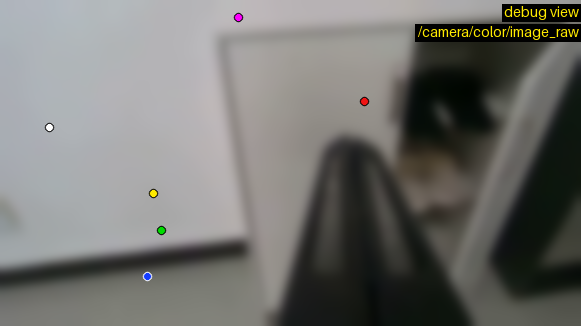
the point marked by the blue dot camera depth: 119.3 cm
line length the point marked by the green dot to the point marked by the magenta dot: 75.7 cm
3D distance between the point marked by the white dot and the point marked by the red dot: 69.4 cm
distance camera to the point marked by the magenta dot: 56.0 cm
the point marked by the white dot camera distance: 90.4 cm
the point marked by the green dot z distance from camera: 114.4 cm
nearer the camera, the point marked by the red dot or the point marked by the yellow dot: The point marked by the red dot
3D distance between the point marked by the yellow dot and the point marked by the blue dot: 29.2 cm
